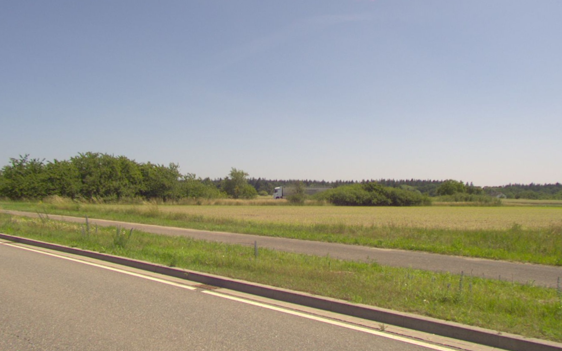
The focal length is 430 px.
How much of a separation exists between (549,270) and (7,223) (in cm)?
1848

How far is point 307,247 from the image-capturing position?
37.5ft

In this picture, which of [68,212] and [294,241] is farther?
[68,212]

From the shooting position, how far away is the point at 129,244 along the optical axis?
37.0ft

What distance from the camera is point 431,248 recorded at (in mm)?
11503

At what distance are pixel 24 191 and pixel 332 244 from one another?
62.8 metres

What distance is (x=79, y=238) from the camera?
40.6 ft

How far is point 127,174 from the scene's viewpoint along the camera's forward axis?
71973 millimetres

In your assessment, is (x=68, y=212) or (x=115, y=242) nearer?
(x=115, y=242)

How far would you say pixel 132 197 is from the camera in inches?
2693

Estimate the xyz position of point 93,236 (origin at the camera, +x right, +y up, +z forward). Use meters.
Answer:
(-5.56, -1.77, 12.31)

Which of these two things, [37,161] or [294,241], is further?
[37,161]

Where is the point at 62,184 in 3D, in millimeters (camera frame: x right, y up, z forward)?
(-34484, -1365, 65362)

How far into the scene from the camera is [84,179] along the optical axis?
224 feet

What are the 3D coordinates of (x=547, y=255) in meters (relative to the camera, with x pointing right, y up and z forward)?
(6.06, -1.79, 10.07)

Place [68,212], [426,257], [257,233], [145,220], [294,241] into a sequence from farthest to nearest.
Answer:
[68,212]
[145,220]
[257,233]
[294,241]
[426,257]

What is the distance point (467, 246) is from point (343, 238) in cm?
347

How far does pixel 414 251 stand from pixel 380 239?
80.7 inches

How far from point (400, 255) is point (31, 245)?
10.1m

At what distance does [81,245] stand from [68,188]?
199ft

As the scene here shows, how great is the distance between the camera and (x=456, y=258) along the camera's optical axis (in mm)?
10219

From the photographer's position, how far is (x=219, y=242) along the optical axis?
12.1 meters

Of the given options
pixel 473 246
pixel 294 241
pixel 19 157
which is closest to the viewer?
pixel 473 246
